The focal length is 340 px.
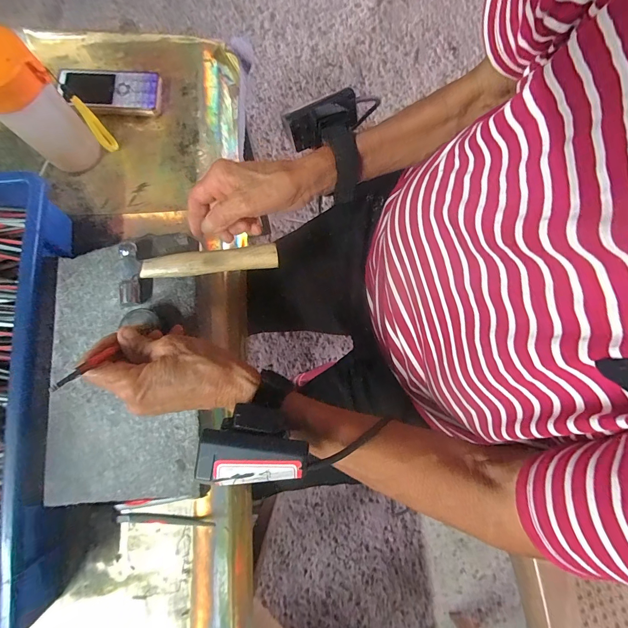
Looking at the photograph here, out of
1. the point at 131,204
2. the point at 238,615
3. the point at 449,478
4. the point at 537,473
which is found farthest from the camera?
the point at 131,204

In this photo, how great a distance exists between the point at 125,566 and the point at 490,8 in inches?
21.83

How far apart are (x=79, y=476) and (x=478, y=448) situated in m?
0.330

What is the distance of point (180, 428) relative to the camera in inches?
12.16

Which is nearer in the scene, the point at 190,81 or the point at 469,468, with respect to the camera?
the point at 469,468

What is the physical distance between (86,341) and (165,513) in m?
0.187

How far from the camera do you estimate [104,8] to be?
1.117 metres

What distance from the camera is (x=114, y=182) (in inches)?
16.59

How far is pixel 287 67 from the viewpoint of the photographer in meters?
1.100

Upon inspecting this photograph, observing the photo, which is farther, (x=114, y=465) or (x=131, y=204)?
(x=131, y=204)

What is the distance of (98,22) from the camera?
1.116 meters

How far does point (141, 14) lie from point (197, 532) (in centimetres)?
150.6

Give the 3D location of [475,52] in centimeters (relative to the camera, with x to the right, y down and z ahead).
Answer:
(51.6, -83.8, 110.3)

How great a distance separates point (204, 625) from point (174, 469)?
0.159 metres

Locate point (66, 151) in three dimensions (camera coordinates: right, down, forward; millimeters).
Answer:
(-283, -186, 394)

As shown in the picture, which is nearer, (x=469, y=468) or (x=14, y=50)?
(x=469, y=468)

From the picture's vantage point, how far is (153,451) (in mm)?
304

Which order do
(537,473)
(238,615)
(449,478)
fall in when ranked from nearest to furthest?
1. (537,473)
2. (449,478)
3. (238,615)

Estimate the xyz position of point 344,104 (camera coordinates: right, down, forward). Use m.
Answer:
(0.028, -0.193, 0.317)

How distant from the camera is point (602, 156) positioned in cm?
15.3

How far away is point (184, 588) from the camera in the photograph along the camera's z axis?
328 millimetres

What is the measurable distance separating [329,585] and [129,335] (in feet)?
2.707

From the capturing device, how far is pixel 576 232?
0.518ft
